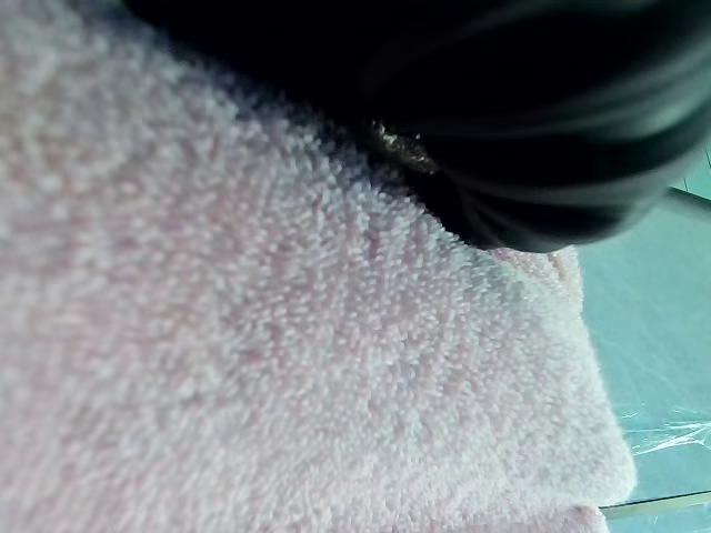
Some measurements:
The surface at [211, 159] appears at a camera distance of 6.2 centimeters.
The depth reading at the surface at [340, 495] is 6.5 centimeters.
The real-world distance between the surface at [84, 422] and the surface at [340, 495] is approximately 4.6 centimeters.
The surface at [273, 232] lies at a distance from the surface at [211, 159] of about 1.7 centimeters.
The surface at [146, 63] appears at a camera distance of 5.5 centimeters.
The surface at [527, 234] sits 6.5 centimeters from the camera.
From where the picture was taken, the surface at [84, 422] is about 5.4 centimeters away.
